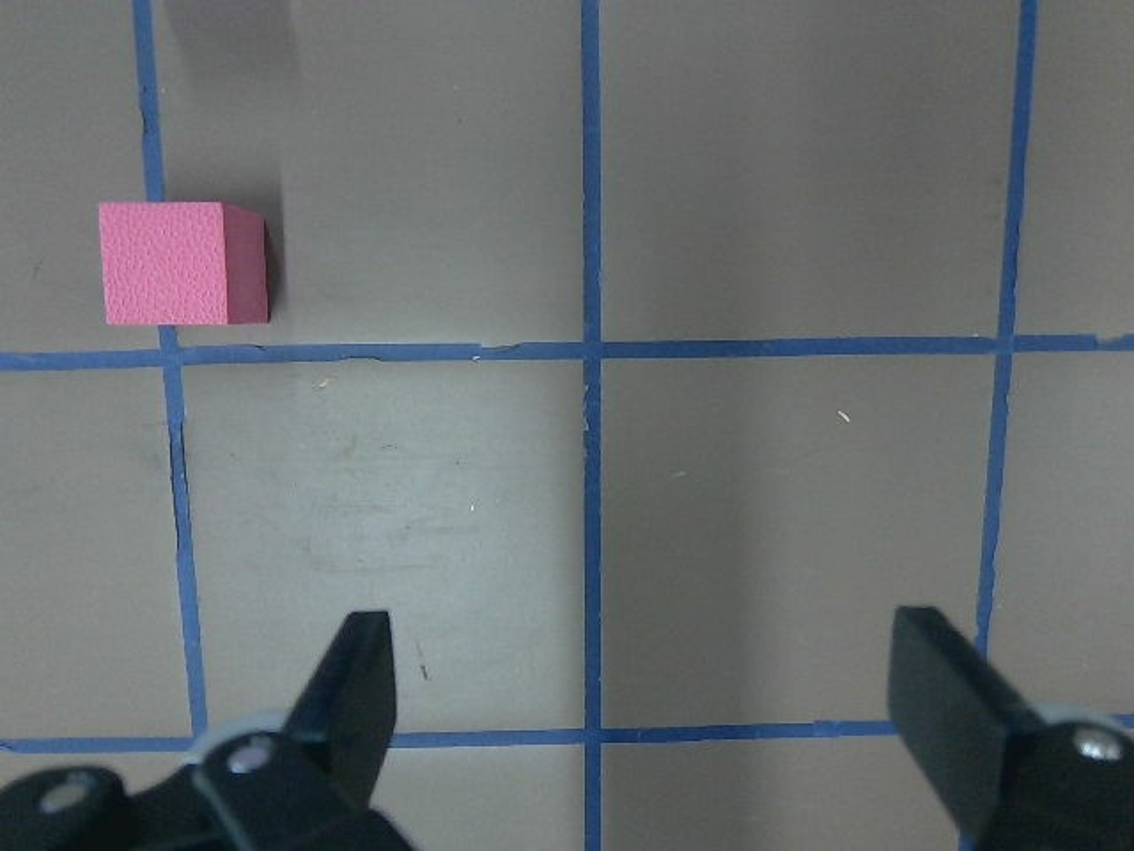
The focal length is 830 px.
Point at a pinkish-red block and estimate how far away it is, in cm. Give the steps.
Position in the image: (183, 261)
Edge pixels: (183, 202), (183, 323)
Span in the image = 323 - 202 = 121 px
True span ≈ 5.8 cm
Distance = focal length · true span / span in the image = 830 · 5.8 / 121 = 39.8 cm
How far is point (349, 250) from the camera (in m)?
0.46
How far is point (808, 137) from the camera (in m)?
0.46
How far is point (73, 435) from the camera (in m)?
0.48
